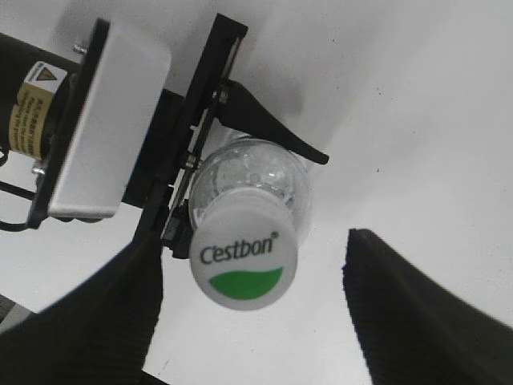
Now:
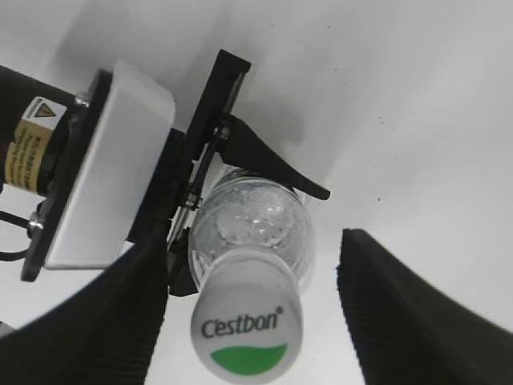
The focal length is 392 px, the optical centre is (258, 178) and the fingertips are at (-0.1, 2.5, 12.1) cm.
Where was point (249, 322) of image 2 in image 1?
[245, 247]
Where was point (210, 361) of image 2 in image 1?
[209, 287]
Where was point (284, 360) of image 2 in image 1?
[279, 284]
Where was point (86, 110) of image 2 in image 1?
[85, 56]
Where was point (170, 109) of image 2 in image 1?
[166, 57]
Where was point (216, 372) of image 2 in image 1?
[214, 298]
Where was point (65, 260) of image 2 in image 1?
[67, 204]
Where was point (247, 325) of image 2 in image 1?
[243, 250]
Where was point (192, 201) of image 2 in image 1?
[192, 163]
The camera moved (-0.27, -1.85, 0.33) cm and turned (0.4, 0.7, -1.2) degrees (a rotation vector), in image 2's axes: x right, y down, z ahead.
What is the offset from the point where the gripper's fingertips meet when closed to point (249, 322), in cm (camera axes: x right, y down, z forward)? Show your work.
Match in image 1: (245, 247)
Lens distortion: small
Without the rotation = (245, 247) rotated by (-0.4, -0.7, 1.2) degrees = (239, 250)
Parallax in y = 250 − 322 = -72 px
Pixels from centre = 250 − 178 = 72 px
Depth = (focal length × move down − pixels from centre × move ahead) ÷ parallax = (392 × (-1.85) − 72 × 0.33) ÷ (-72) = (-725.2 − 23.76) ÷ (-72) = -748.96 ÷ (-72) = 10.4 cm
Right of the camera = (x − centre x) × depth ÷ focal length = (249 − 258) × 10.4 ÷ 392 = -0.2 cm
Down from the camera = (y − centre y) × depth ÷ focal length = (322 − 178) × 10.4 ÷ 392 = 3.8 cm
Offset = (right, down, depth) − fingertips = (-0.2, 3.8, 10.4) − (-0.1, 2.5, 12.1) = (-0.1, 1.3, -1.7) cm
Is that point where the fingertips would close? yes
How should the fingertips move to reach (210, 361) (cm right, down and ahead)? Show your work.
Match in image 1: (209, 287)
Lens distortion: small
Without the rotation = (209, 287) rotated by (-0.4, -0.7, 1.2) degrees = (202, 289)
Parallax in y = 289 − 361 = -72 px
Pixels from centre = 289 − 178 = 111 px
Depth = (focal length × move down − pixels from centre × move ahead) ÷ parallax = (392 × (-1.85) − 111 × 0.33) ÷ (-72) = (-725.2 − 36.63) ÷ (-72) = -761.83 ÷ (-72) = 10.6 cm
Right of the camera = (x − centre x) × depth ÷ focal length = (210 − 258) × 10.6 ÷ 392 = -1.3 cm
Down from the camera = (y − centre y) × depth ÷ focal length = (361 − 178) × 10.6 ÷ 392 = 4.9 cm
Offset = (right, down, depth) − fingertips = (-1.3, 4.9, 10.6) − (-0.1, 2.5, 12.1) = (-1.2, 2.4, -1.5) cm
Is that point where the fingertips would close? maybe
